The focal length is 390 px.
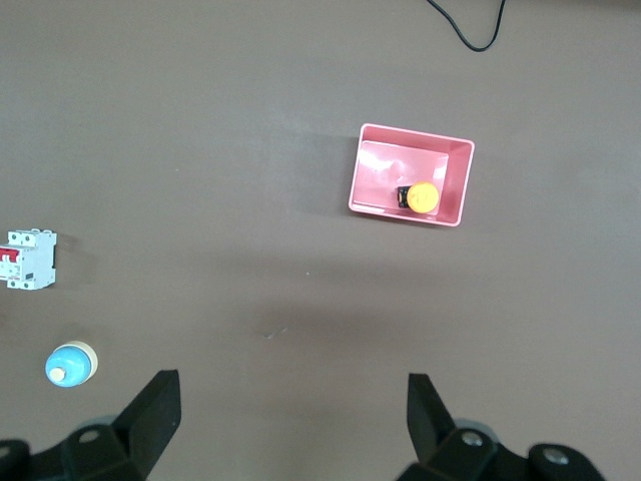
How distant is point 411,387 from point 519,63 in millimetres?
557

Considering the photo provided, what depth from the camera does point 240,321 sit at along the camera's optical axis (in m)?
0.577

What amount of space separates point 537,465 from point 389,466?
1.959 ft

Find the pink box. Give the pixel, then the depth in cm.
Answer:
[379, 173], 55.3 cm

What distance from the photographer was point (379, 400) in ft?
1.950

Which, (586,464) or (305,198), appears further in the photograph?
(305,198)

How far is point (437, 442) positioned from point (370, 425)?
1.764 feet

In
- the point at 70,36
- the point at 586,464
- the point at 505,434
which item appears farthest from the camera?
the point at 505,434

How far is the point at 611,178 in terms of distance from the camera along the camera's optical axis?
22.03 inches

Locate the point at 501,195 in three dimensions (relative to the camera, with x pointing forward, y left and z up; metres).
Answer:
(0.561, -0.259, 0.067)

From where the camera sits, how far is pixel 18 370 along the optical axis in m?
0.581

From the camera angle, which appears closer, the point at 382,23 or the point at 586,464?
the point at 586,464

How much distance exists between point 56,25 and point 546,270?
30.55 inches

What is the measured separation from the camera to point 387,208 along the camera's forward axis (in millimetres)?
557

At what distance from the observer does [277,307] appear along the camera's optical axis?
575 millimetres

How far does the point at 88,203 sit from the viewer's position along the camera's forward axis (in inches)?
21.79

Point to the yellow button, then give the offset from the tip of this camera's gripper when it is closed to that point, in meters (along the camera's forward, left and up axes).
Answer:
(424,195), offset (0.315, -0.136, 0.117)

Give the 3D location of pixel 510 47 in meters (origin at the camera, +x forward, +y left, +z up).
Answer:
(0.536, -0.261, 0.272)

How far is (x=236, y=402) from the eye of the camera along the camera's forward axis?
59.2cm
